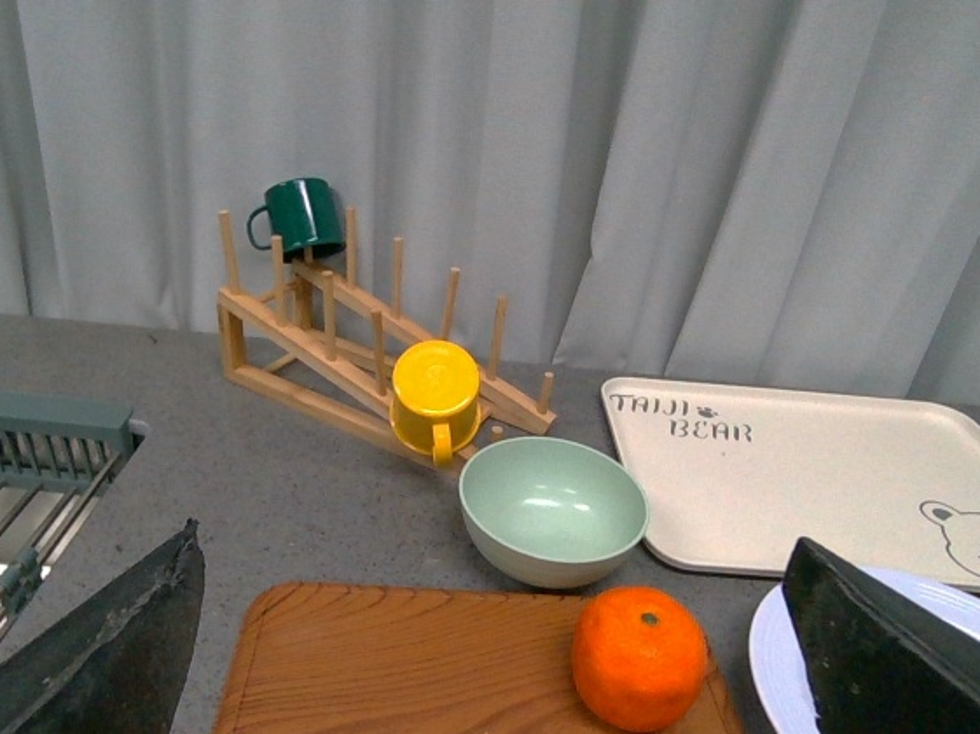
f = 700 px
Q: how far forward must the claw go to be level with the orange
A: 0.18 metres.
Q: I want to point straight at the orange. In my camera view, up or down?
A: Down.
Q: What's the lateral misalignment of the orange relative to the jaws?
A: Right: 0.10 metres.
